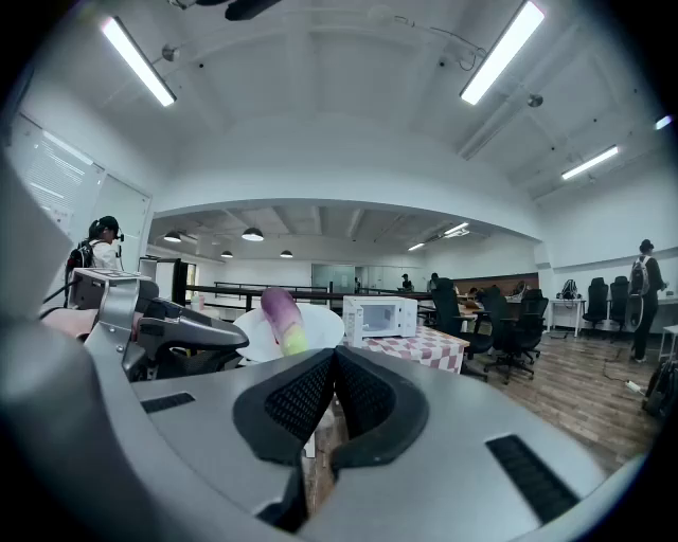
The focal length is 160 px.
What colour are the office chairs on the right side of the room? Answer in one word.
Black
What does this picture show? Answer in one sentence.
A fisheye view over a robot gripper shows an eggplant in front of a white plate, with a microwave on a checkered tablecloth and a large office-like room with chairs and people behind.
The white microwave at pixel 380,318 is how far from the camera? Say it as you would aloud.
One hundred six centimetres.
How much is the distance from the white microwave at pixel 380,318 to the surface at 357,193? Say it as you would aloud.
One hundred fifty-eight centimetres.
